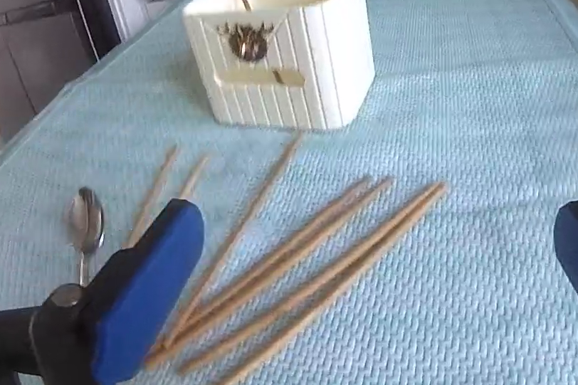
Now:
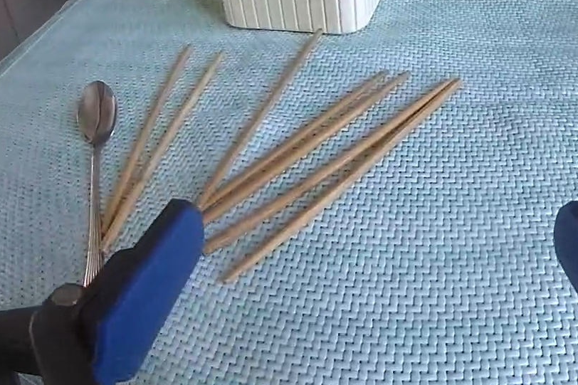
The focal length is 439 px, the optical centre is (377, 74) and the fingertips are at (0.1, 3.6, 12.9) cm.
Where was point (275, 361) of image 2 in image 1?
out of view
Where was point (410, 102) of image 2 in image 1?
[393, 213]
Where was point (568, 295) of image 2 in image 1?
out of view
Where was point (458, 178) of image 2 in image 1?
[436, 300]
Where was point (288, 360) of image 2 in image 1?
out of view
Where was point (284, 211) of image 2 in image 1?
[259, 334]
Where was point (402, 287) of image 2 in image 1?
out of view
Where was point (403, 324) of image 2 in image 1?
out of view
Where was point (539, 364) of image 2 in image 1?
out of view
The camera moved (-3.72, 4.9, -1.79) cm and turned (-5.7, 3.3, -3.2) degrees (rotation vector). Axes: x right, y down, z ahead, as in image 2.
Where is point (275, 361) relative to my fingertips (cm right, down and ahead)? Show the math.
Match in image 1: out of view, so can't triangulate
Depth by eye ≈ 17.2 cm
Right of the camera ≈ -4.9 cm
Down from the camera ≈ 13.7 cm
Offset = (right, down, depth) - fingertips = (-4.9, 13.7, 17.2) - (0.1, 3.6, 12.9) = (-5.0, 10.1, 4.3) cm
Would closing now pinch that exact spot? no
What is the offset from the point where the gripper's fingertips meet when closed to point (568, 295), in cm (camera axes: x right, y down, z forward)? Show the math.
Match in image 1: out of view, so can't triangulate
Depth by eye ≈ 19.4 cm
Right of the camera ≈ 10.1 cm
Down from the camera ≈ 11.7 cm
Offset = (right, down, depth) - fingertips = (10.1, 11.7, 19.4) - (0.1, 3.6, 12.9) = (10.0, 8.1, 6.5) cm
Would closing now pinch that exact spot? no
